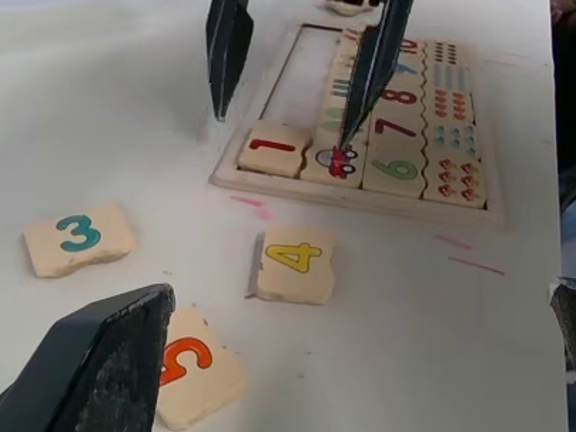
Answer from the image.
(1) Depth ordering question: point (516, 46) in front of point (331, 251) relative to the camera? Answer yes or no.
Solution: No
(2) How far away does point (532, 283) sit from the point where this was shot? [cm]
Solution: 21.7 cm
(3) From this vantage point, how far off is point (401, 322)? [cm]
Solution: 19.7 cm
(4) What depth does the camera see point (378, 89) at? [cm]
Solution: 24.5 cm
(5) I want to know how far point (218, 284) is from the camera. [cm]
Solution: 20.7 cm
